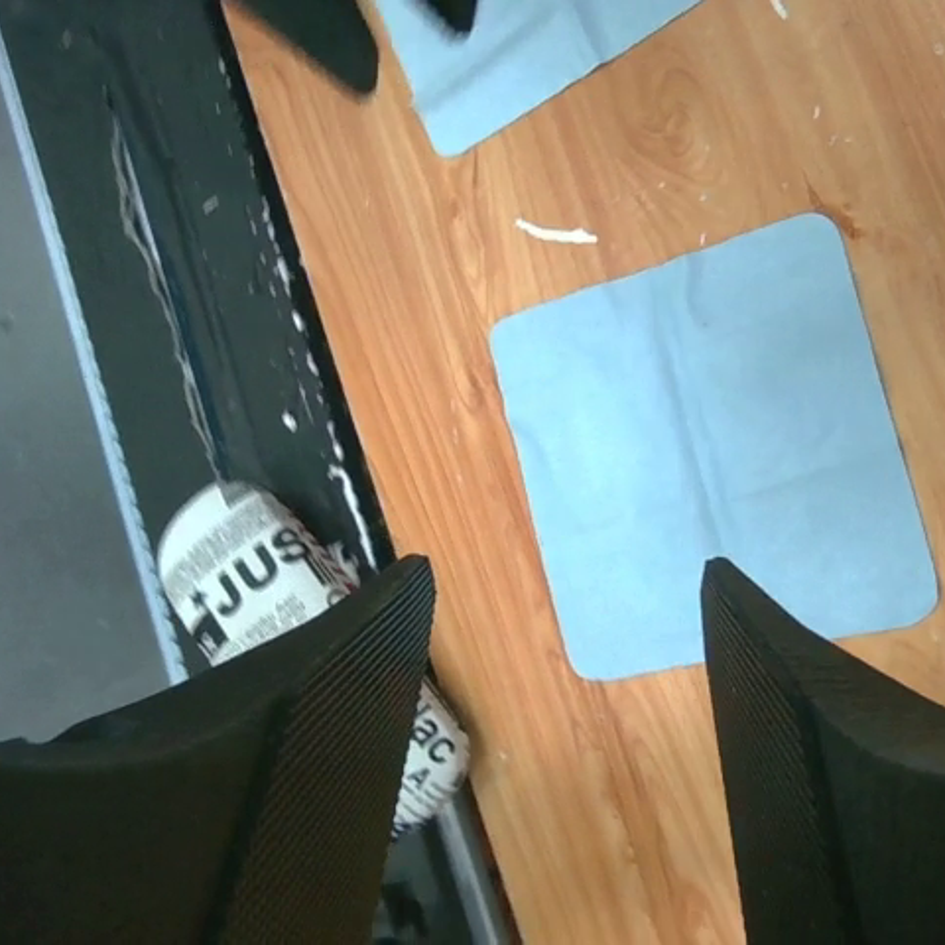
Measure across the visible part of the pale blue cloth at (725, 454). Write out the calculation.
Physical size ≈ 13.3 cm
Opposite edges: (531, 508), (888, 410)
Size in pixels = √((888 − 531)² + (508 − 410)²) = 370 px
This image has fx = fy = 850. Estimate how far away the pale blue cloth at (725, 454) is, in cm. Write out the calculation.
Distance = focal length × physical size ÷ size in pixels = 850 × 13.3 ÷ 370 = 30.6 cm
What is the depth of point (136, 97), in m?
0.385
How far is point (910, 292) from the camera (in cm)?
27.1
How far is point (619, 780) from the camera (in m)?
0.315
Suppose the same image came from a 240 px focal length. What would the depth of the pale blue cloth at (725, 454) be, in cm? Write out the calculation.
Distance = focal length × physical size ÷ size in pixels = 240 × 13.3 ÷ 370 = 8.6 cm
